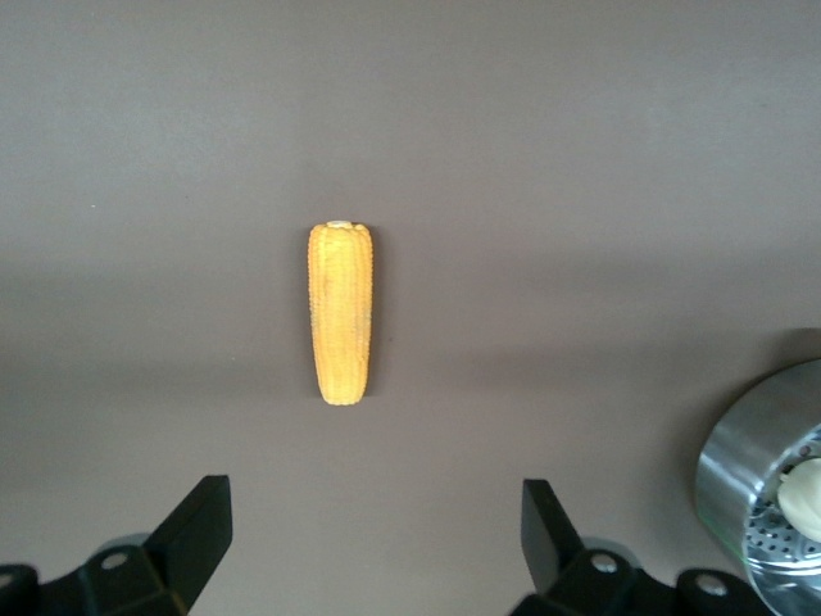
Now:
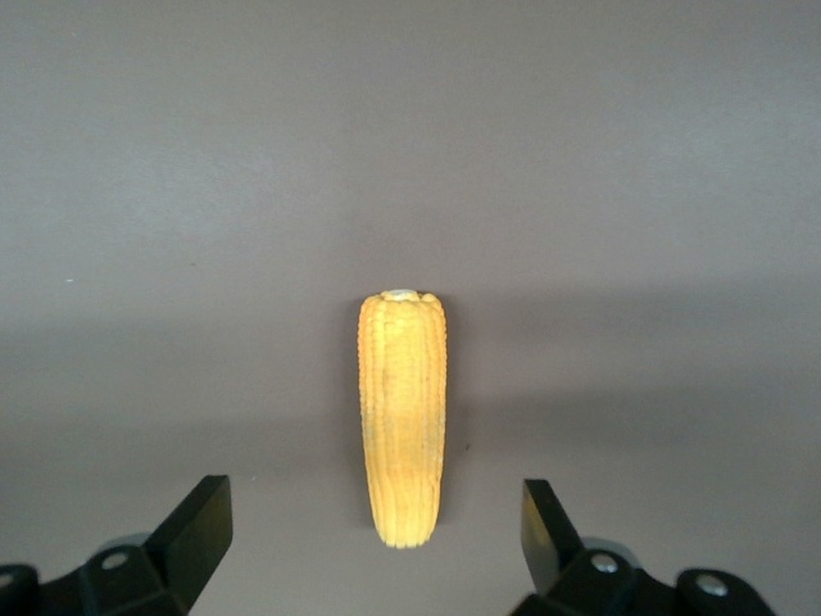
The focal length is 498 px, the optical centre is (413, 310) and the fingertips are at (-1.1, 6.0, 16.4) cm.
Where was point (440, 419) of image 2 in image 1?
[365, 313]
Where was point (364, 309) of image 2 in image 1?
[312, 234]
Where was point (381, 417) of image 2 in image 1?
[323, 310]
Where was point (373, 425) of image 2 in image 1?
[318, 316]
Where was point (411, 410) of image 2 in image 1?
[343, 305]
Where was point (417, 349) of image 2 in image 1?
[348, 262]
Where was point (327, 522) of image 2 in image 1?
[287, 391]
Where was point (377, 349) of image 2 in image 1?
[320, 262]
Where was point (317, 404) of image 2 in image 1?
[280, 304]
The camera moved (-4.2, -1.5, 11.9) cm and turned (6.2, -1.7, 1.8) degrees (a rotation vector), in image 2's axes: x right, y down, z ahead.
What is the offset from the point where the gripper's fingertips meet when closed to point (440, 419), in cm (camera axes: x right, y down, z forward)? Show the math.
Match in image 1: (365, 313)
Lens distortion: small
Corrected for the turn = (365, 313) rotated by (-6.2, 1.7, -1.8) degrees = (381, 368)
Shift in x = 381 - 440 = -59 px
Pixels from centre = 381 - 413 = -32 px
Depth = (focal length * move right - pixels from centre * move ahead) / shift = (498 * (-4.2) - (-32) * 11.9) / (-59) = (-2091.6 - (-380.8)) / (-59) = -1710.8 / (-59) = 29.0 cm
Right of the camera = (x - centre x) * depth / focal length = (440 - 413) * 29.0 / 498 = 1.6 cm
Down from the camera = (y - centre y) * depth / focal length = (419 - 310) * 29.0 / 498 = 6.3 cm
From the fingertips = (right, down, depth) - fingertips = (1.6, 6.3, 29.0) - (-1.1, 6.0, 16.4) = (2.7, 0.3, 12.6) cm
Between the fingers? no
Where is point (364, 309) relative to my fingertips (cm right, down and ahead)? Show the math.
Match in image 1: (312, 234)
Lens distortion: small
Corrected for the turn = (312, 234) rotated by (-6.2, 1.7, -1.8) degrees = (327, 292)
Shift in x = 327 - 364 = -37 px
Pixels from centre = 327 - 413 = -86 px
Depth = (focal length * move right - pixels from centre * move ahead) / shift = (498 * (-4.2) - (-86) * 11.9) / (-37) = (-2091.6 - (-1023.4)) / (-37) = -1068.2 / (-37) = 28.9 cm
Right of the camera = (x - centre x) * depth / focal length = (364 - 413) * 28.9 / 498 = -2.8 cm
Down from the camera = (y - centre y) * depth / focal length = (309 - 310) * 28.9 / 498 = -0.1 cm
From the fingertips = (right, down, depth) - fingertips = (-2.8, -0.1, 28.9) - (-1.1, 6.0, 16.4) = (-1.7, -6.1, 12.5) cm
Between the fingers? no
